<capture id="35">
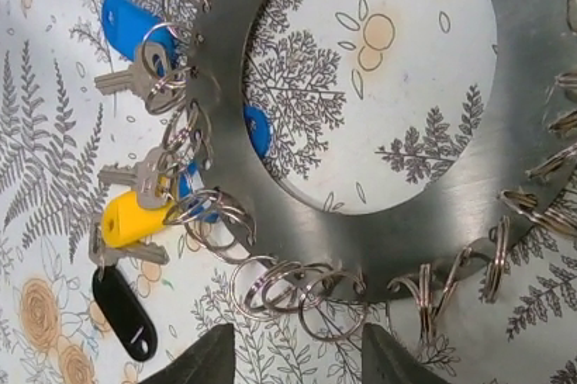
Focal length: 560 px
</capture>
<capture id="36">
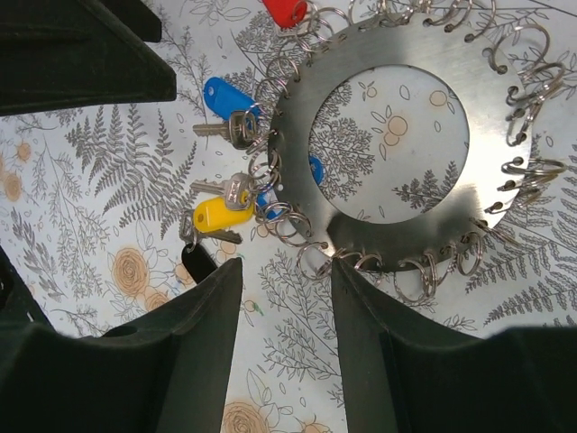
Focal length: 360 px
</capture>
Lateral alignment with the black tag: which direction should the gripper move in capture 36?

Left

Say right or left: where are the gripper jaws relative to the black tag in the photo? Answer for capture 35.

Right

